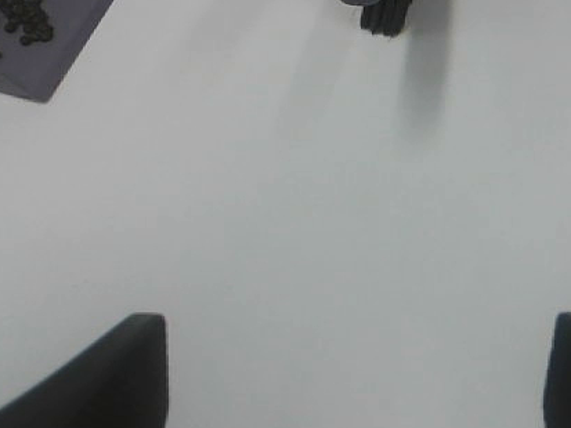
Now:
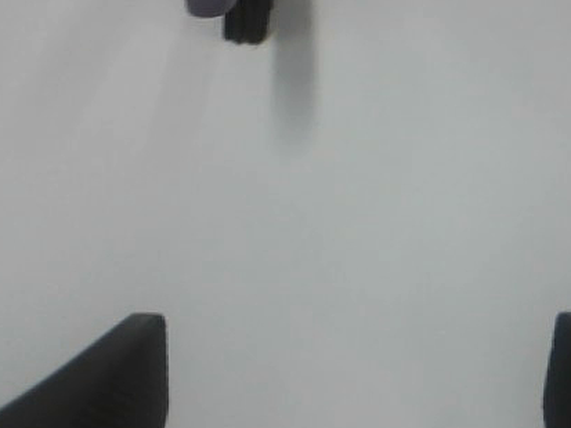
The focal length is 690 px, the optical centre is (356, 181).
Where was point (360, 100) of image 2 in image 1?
[487, 106]
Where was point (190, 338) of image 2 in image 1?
[292, 312]
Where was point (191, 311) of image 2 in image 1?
[297, 286]
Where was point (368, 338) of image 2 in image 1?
[465, 345]
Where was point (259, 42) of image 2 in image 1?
[394, 34]
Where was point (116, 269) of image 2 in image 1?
[232, 233]
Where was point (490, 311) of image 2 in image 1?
out of view
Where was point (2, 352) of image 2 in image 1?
[120, 292]
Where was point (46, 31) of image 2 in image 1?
out of view
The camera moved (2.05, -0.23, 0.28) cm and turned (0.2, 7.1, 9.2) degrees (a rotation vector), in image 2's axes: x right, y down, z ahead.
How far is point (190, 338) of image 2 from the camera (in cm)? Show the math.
Match in image 1: (292, 312)
Lens distortion: small
With the camera's turn undone = (292, 312) rotated by (-0.2, -7.1, -9.2) degrees = (227, 332)
Disparity in x = 227 - 190 = 37 px
Pixels from centre = 227 - 356 = -129 px
Depth = (focal length · move right - pixels from centre · move ahead) / disparity = (690 · 2.05 - (-129) · 0.28) / 37 = (1414.5 - (-36.12)) / 37 = 1450.62 / 37 = 39.2 cm
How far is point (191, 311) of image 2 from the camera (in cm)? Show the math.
Match in image 1: (297, 286)
Lens distortion: small
With the camera's turn undone = (297, 286) rotated by (-0.2, -7.1, -9.2) degrees = (228, 305)
Disparity in x = 228 - 191 = 37 px
Pixels from centre = 228 - 356 = -128 px
Depth = (focal length · move right - pixels from centre · move ahead) / disparity = (690 · 2.05 - (-128) · 0.28) / 37 = (1414.5 - (-35.84)) / 37 = 1450.34 / 37 = 39.2 cm
